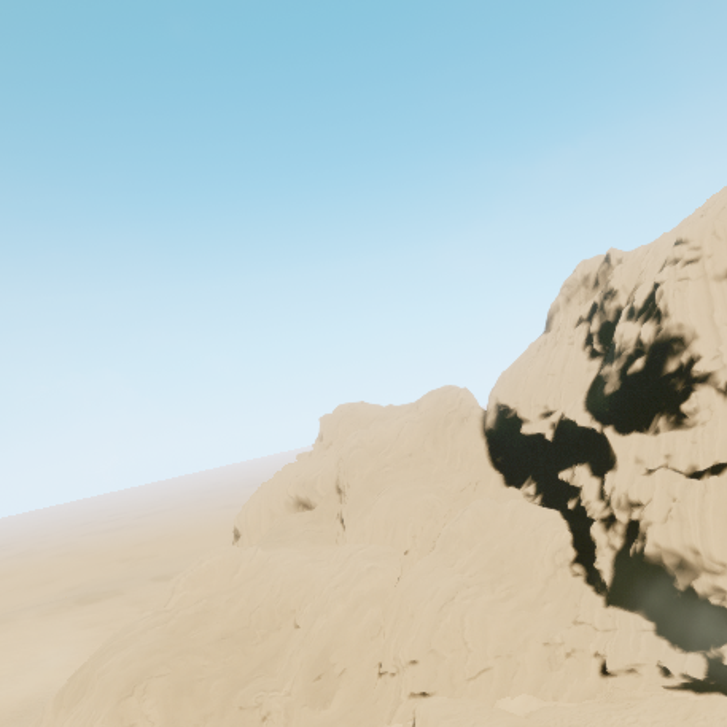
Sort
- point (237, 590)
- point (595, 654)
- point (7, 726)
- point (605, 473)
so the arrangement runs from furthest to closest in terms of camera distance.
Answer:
point (7, 726) → point (237, 590) → point (605, 473) → point (595, 654)

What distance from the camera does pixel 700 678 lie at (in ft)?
117

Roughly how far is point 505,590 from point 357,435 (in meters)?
29.1

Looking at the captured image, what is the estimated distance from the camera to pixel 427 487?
61643 millimetres

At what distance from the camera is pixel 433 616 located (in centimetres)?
4335

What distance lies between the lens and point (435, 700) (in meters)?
26.4

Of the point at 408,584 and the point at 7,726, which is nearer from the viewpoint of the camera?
the point at 408,584

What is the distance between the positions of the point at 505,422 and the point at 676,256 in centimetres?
2978

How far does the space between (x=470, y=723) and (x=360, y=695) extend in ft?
74.1

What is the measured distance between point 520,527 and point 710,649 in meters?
19.8

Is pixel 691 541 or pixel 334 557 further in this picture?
pixel 334 557

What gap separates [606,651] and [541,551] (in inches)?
418

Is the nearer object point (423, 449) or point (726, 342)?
point (726, 342)

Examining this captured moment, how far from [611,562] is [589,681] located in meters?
10.2

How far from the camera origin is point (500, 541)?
167 ft

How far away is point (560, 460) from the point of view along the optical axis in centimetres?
5481

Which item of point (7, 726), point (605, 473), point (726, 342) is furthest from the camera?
point (7, 726)

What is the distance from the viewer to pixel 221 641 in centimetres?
4631

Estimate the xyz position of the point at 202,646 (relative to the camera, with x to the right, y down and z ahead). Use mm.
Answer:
(-14048, 25352, 45625)

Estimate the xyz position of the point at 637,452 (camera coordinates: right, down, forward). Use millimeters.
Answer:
(24689, 8150, 42983)

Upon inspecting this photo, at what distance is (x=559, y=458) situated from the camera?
55143mm

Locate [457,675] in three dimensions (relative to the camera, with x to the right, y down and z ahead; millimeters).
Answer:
(8182, 27103, 41855)

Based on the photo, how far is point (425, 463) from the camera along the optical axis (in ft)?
218
